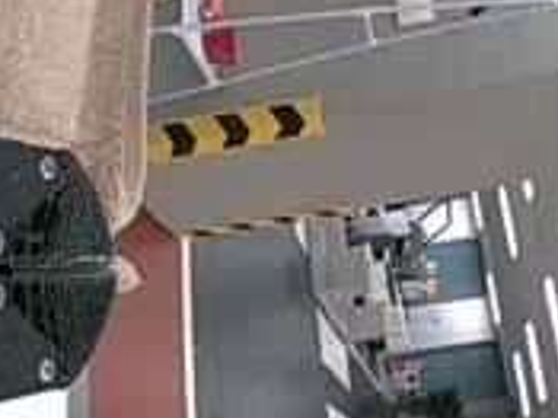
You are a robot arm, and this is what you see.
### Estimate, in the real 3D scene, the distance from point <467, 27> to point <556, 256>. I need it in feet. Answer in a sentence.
The distance from point <467, 27> to point <556, 256> is 20.3 feet.

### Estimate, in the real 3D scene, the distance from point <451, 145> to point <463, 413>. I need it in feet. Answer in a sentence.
The distance from point <451, 145> to point <463, 413> is 39.0 feet.

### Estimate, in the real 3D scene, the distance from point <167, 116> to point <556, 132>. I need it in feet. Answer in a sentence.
The distance from point <167, 116> to point <556, 132> is 4.6 feet.

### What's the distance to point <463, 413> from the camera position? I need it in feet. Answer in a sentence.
In this image, the depth of point <463, 413> is roughly 43.3 feet.

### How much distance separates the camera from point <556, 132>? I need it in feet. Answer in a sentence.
The z-distance from the camera to point <556, 132> is 8.2 feet.

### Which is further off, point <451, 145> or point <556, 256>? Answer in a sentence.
Of point <451, 145> and point <556, 256>, the more remote from the camera is point <556, 256>.

